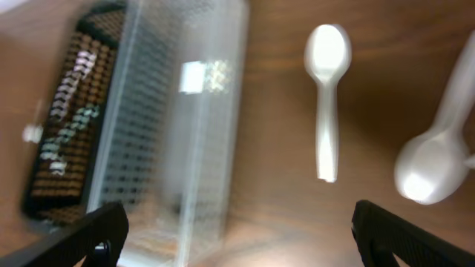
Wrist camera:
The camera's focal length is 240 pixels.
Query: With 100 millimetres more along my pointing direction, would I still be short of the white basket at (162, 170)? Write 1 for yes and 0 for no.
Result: 1
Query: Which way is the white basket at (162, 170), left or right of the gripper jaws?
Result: left
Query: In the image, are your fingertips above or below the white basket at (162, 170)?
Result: below
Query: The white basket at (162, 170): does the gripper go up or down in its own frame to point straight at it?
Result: down
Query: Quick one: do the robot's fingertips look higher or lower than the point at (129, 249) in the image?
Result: higher
